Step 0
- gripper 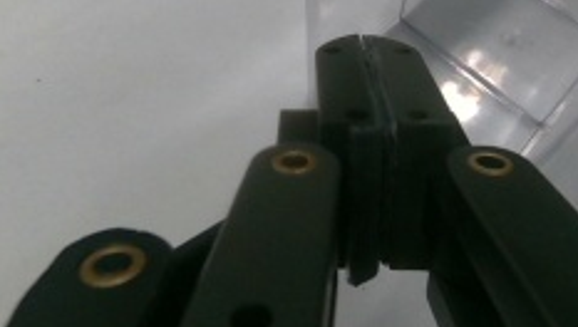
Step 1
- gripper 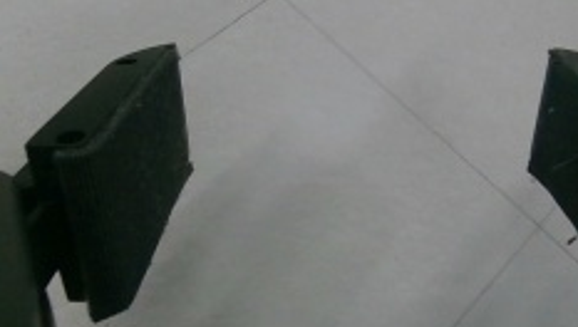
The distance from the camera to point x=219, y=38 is 144 mm.
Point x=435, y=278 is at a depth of 122 mm.
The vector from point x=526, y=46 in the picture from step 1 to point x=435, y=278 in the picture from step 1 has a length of 73 mm.
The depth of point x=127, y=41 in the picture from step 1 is 143 mm.
